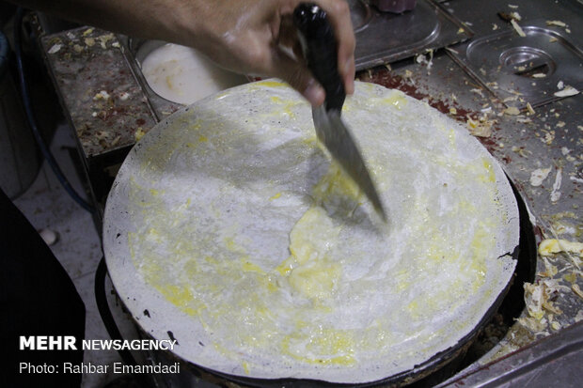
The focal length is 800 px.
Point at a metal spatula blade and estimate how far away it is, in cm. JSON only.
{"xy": [345, 152], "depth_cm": 81.8}
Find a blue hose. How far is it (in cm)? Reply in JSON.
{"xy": [31, 116], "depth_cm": 132.7}
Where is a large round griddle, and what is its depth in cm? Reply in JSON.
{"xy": [287, 188], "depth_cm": 86.4}
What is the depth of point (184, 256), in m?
0.793
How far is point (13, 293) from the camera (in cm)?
84.9
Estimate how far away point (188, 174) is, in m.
0.862
